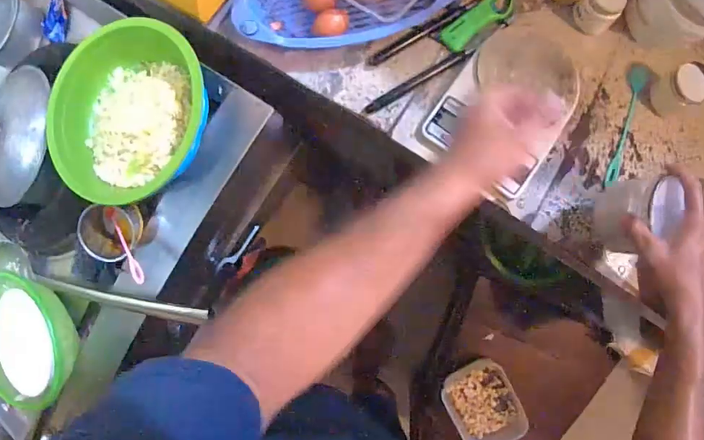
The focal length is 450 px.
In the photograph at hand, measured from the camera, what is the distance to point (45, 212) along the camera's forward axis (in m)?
0.623

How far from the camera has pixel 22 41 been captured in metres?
0.638

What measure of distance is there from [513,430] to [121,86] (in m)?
1.008

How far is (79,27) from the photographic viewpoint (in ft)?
2.234

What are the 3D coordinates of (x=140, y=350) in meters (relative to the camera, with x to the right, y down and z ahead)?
(-0.316, 0.202, 0.602)

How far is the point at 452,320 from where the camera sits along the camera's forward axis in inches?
34.88

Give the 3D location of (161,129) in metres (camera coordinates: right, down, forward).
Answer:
(-0.254, -0.116, 0.547)

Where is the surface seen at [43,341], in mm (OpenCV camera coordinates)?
(-462, 195, 540)

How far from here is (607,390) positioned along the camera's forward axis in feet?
5.024

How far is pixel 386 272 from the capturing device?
14.33 inches

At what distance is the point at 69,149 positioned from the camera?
1.740ft

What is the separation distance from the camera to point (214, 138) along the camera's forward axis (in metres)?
0.600

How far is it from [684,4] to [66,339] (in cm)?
98.3

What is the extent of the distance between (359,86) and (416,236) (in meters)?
0.286

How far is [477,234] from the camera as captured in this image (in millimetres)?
856
